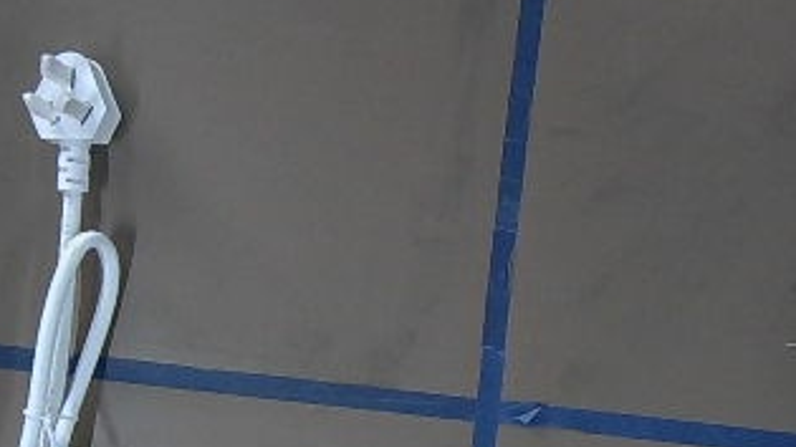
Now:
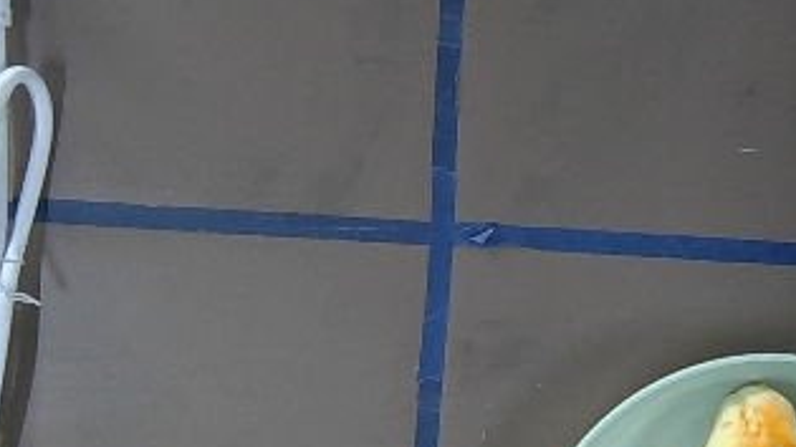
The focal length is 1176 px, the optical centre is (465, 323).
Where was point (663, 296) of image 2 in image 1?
out of view
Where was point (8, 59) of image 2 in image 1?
[83, 223]
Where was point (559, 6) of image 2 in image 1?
[613, 199]
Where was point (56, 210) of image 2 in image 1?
[115, 369]
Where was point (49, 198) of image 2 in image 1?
[108, 356]
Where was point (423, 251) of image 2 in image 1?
[468, 427]
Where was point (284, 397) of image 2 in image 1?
out of view
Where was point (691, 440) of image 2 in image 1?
out of view
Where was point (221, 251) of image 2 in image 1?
[270, 417]
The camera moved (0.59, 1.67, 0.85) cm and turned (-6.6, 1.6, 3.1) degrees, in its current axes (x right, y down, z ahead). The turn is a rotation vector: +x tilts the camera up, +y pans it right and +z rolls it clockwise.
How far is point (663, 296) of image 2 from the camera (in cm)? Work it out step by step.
In image 1: out of view, so can't triangulate
Depth ≈ 49.7 cm
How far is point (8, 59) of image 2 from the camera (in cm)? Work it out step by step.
In image 1: (83, 223)
Lens distortion: small
Corrected for the turn = (83, 223) rotated by (6.6, -1.6, -3.1) degrees = (31, 105)
Parallax in y = 105 - 59 = 46 px
Pixels from centre = 105 - 323 = -218 px
Depth = (focal length * move down - pixels from centre * move ahead) / parallax = (1176 * 1.67 - (-218) * 0.85) / 46 = (1963.92 - (-185.3)) / 46 = 2149.22 / 46 = 46.7 cm
